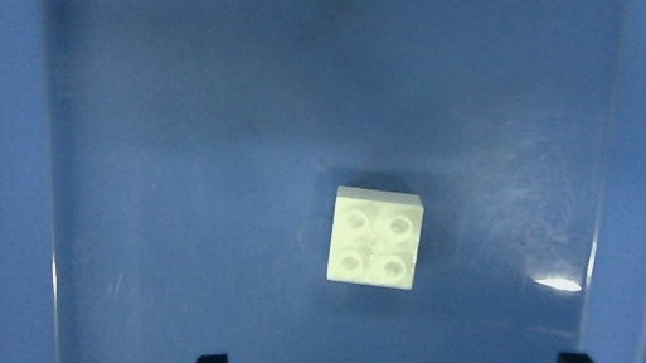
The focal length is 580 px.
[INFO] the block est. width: 3 cm
